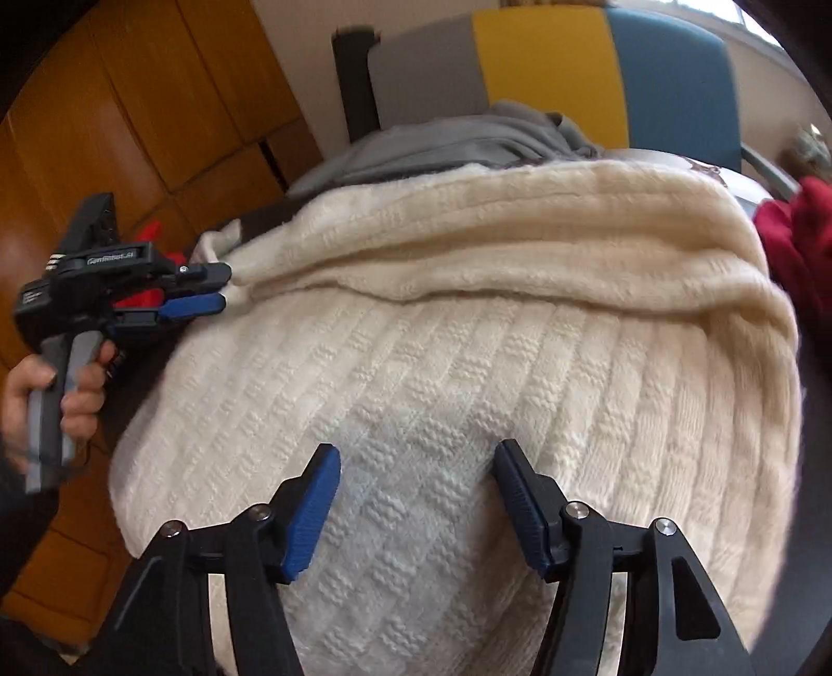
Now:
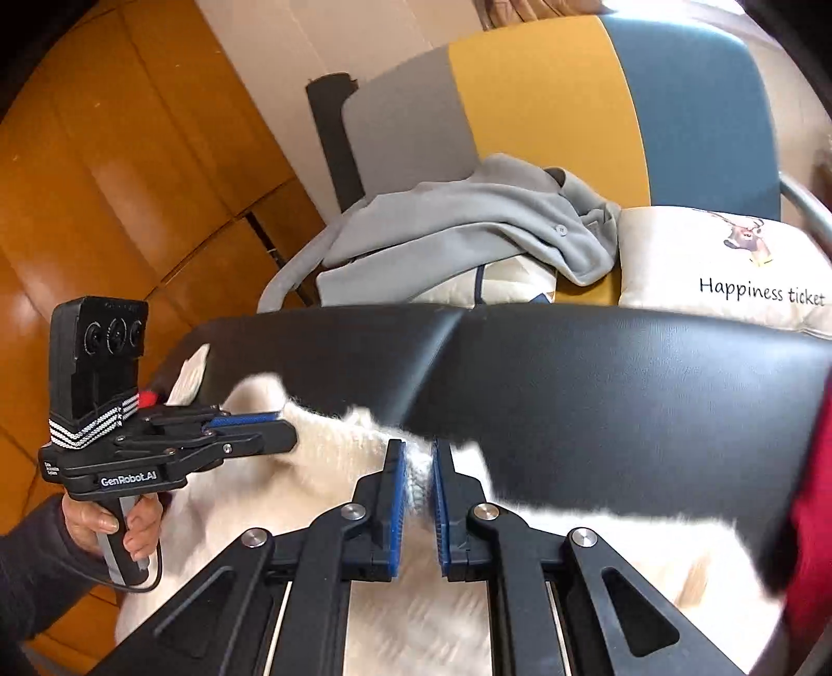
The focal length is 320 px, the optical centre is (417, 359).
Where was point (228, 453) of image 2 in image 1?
moved
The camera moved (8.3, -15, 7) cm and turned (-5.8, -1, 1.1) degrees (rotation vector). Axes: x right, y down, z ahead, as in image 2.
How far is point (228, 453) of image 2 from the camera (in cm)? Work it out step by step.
In image 1: it moved, so can't triangulate
Estimated depth ≈ 14.8 cm
